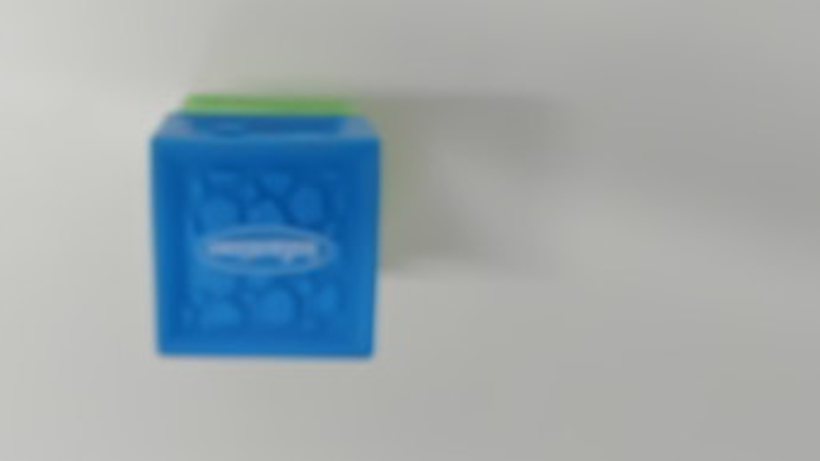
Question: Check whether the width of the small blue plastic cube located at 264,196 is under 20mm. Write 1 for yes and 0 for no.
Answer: 0

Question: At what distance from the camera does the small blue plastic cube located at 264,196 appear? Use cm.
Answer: 28.5cm

